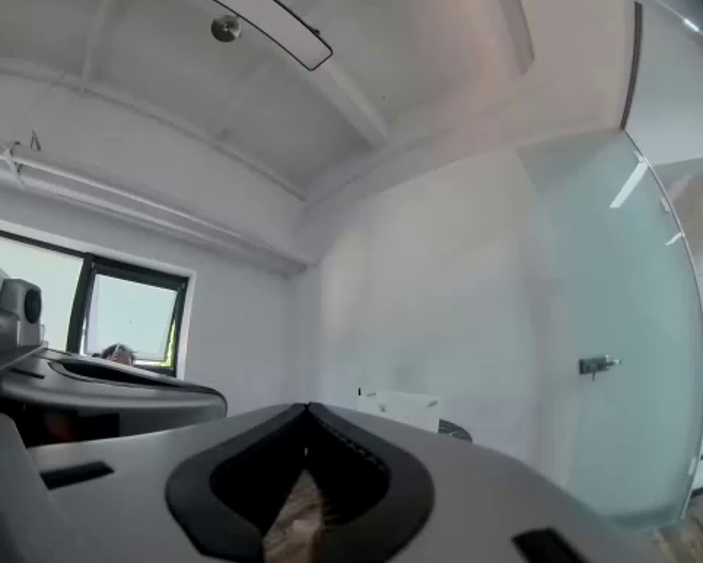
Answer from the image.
Report the depth value at point <508, 253>. No need to be exact.
=> 1.3 m.
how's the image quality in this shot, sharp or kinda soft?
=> a bit soft, with wide-angle distortion
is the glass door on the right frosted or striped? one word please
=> frosted
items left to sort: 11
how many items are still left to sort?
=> 11 items
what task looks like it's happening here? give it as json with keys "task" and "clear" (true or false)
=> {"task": "unknown, the camera is mostly facing the walls and ceiling of a room", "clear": false}
Is the spot seen at <401, 406> nearer to the point the photo was taken from than point <363, 390>? Answer yes or no.
=> Yes.
Point <187, 253> further away than point <296, 279>? Answer yes or no.
=> No.
